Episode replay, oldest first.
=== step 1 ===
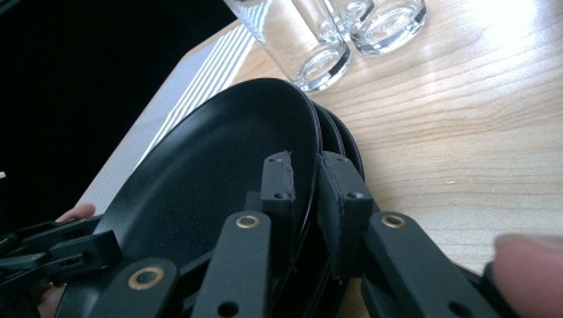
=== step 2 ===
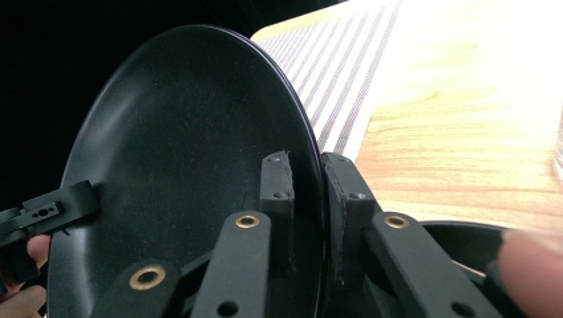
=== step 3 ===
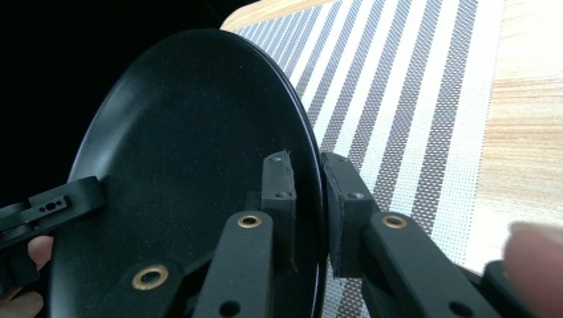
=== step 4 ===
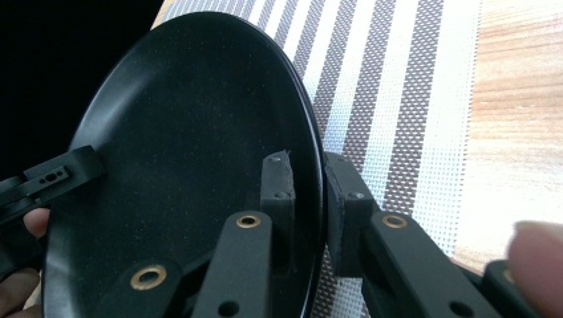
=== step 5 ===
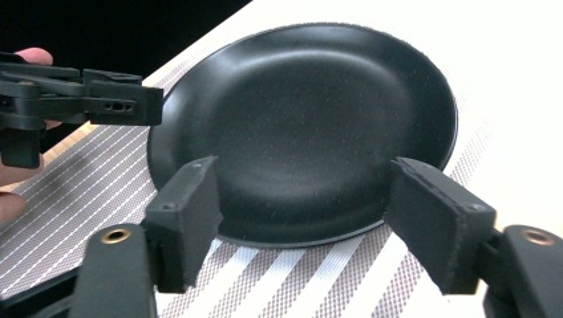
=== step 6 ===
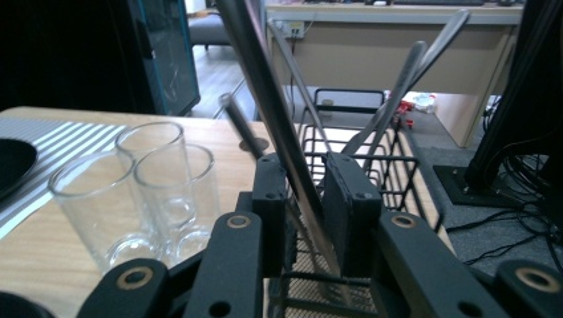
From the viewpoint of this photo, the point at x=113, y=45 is 131.5 cm away.
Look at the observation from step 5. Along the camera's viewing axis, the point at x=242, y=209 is 18.0 cm out.
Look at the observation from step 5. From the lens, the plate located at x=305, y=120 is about 22.2 cm away.
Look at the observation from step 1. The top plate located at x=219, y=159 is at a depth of 21.7 cm.
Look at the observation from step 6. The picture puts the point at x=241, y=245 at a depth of 6.0 cm.
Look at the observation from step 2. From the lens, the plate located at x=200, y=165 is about 17.5 cm away.
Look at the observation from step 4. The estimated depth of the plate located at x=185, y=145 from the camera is 18.2 cm.
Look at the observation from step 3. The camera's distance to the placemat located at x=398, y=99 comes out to 18.7 cm.
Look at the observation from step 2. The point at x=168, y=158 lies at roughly 19.1 cm from the camera.
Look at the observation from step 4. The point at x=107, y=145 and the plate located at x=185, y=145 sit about 7.3 cm from each other.
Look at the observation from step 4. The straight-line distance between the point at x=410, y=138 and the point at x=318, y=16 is 10.4 cm.
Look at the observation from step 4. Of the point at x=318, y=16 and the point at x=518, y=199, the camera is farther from the point at x=318, y=16.
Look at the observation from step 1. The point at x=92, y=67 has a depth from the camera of 118.1 cm.
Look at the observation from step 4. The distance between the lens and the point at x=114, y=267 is 18.6 cm.
